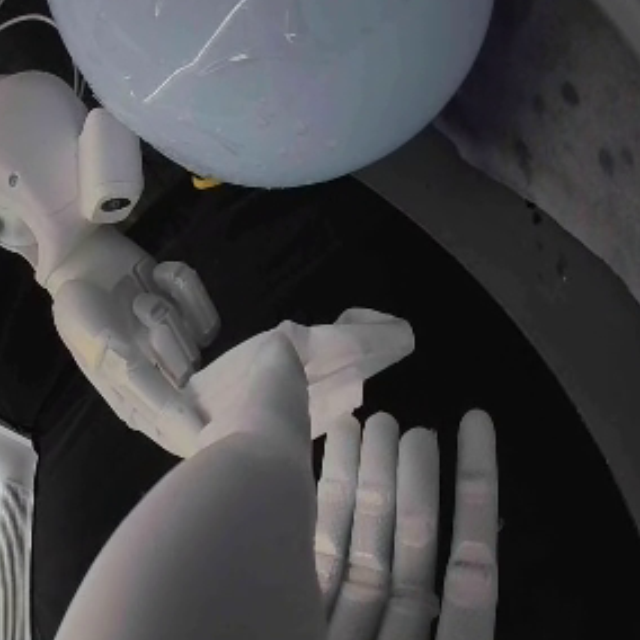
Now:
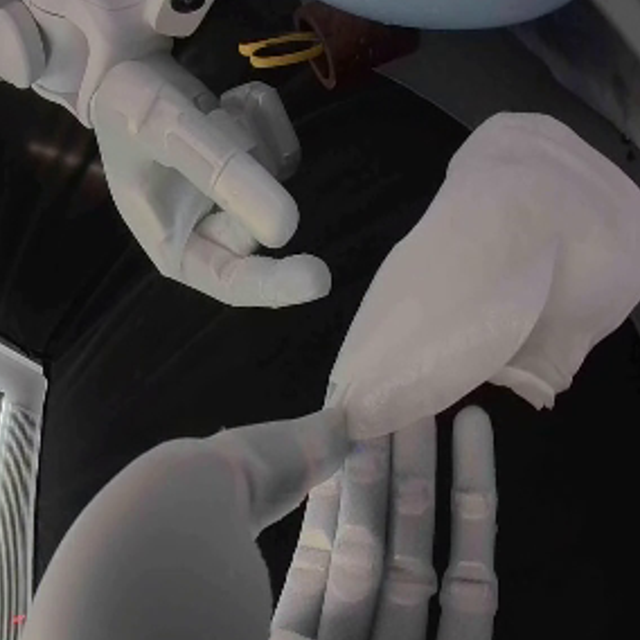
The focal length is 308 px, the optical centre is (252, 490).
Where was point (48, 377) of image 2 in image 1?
[38, 451]
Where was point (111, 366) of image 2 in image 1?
[97, 440]
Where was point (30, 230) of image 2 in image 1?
[14, 312]
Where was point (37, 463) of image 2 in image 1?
[30, 535]
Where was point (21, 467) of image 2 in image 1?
[15, 540]
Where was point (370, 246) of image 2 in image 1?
[328, 311]
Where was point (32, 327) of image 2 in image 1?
[20, 404]
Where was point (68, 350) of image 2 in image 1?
[56, 425]
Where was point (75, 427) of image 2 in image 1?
[66, 500]
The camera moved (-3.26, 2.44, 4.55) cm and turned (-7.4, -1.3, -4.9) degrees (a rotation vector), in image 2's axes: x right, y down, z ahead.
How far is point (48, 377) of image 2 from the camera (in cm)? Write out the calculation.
Same point in image 1: (38, 451)
Lens distortion: too large to triangulate
Depth by eye ≈ 137.2 cm
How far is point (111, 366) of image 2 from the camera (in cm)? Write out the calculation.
Same point in image 1: (97, 440)
Lens distortion: too large to triangulate
Depth by eye ≈ 102.5 cm
